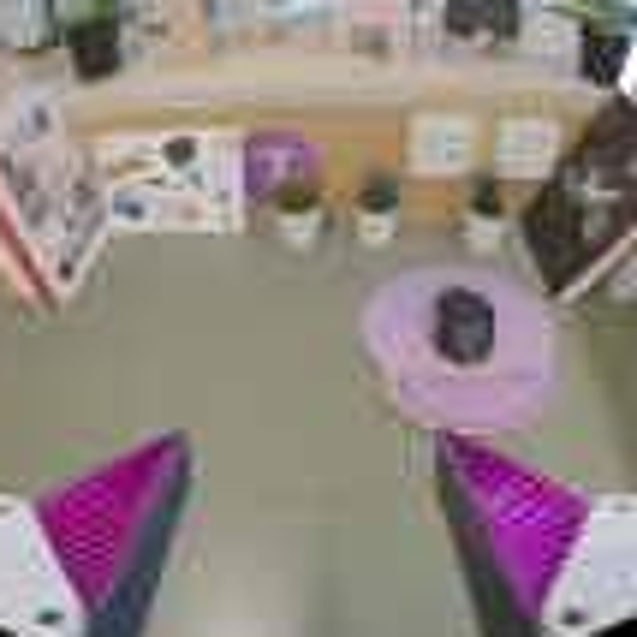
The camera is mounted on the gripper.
Quick one: depth of point 389,241? Use cm. Round it. Don't use digits.

Seventy centimetres.

Between point 44,20 and point 366,532, which is nearer the lens?

Point 366,532.

camera to point 425,526 distance pls
Use cm. Round it. Don't use digits.

Forty-three centimetres.

